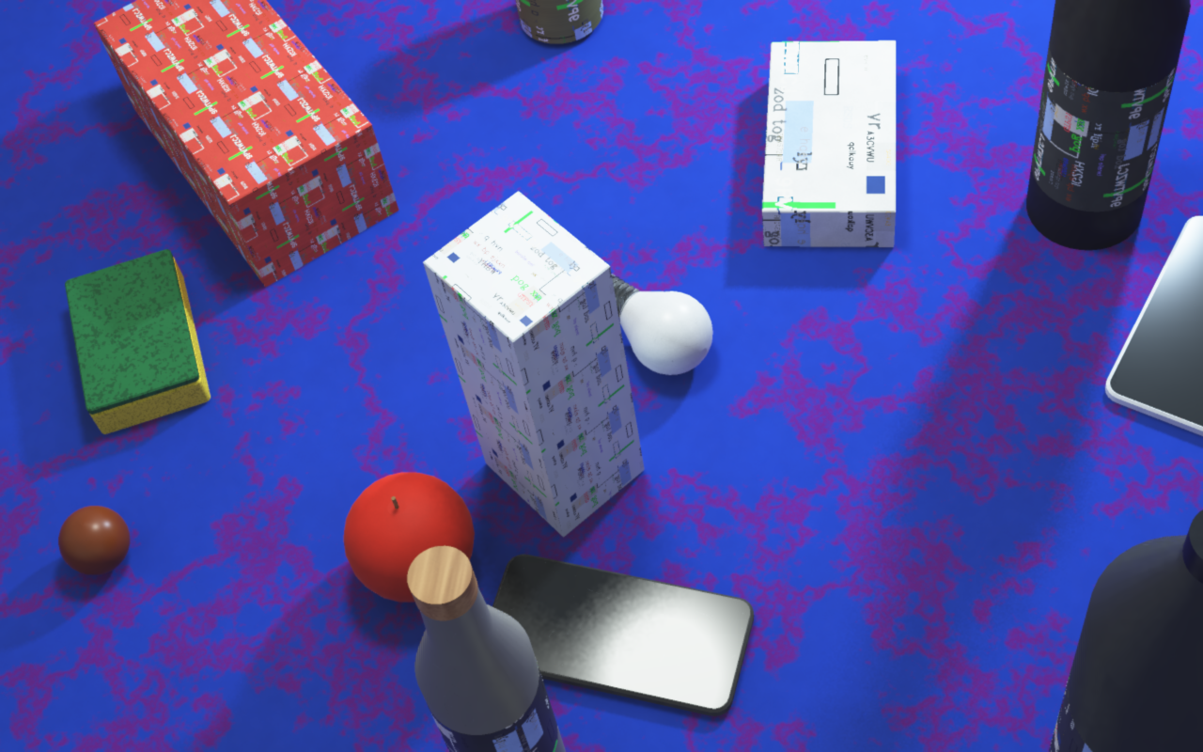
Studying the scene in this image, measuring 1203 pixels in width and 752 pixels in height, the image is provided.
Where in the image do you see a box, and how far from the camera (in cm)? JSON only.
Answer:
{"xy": [252, 126], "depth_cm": 116.4}

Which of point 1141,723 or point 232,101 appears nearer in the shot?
point 1141,723

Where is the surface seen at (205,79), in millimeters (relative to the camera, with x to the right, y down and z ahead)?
(-272, -203, 1194)

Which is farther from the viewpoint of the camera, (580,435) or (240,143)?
(240,143)

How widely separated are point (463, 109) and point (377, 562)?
409 millimetres

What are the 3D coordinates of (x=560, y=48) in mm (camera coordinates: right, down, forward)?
(-31, -245, 1301)

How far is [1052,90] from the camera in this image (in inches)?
41.61

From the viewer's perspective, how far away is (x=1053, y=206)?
1.126 metres

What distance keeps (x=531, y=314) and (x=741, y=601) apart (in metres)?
0.234

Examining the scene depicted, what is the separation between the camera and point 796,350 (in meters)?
1.125

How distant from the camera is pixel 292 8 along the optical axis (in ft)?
4.449

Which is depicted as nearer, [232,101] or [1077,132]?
[1077,132]

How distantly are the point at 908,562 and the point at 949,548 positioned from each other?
1.04 inches

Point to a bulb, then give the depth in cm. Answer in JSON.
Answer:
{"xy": [663, 327], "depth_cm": 108.5}

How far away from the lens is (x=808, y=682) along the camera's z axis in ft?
3.265

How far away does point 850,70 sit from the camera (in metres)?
1.205

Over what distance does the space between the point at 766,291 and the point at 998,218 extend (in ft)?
0.542

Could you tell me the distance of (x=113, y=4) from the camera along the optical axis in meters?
1.381

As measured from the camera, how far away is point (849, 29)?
1280mm
